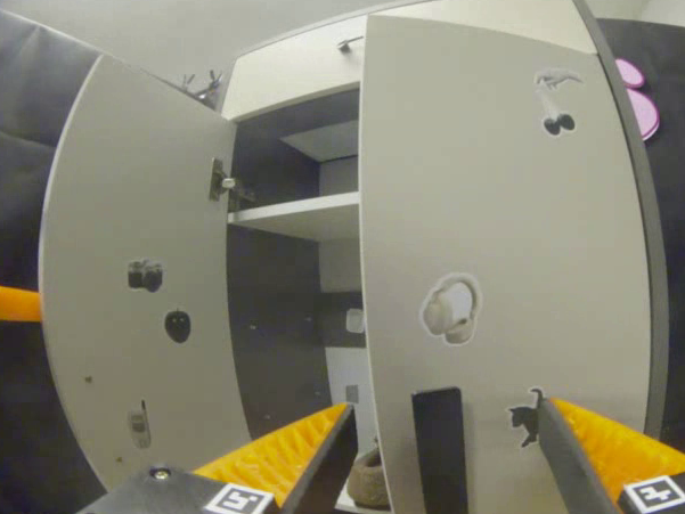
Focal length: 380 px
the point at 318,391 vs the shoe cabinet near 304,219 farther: point at 318,391
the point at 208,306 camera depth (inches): 17
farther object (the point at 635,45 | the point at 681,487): point at 635,45
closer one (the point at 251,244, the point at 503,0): point at 503,0
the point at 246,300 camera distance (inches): 21
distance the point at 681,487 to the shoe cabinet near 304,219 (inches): 20
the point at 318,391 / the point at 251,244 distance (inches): 13
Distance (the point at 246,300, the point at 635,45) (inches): 40
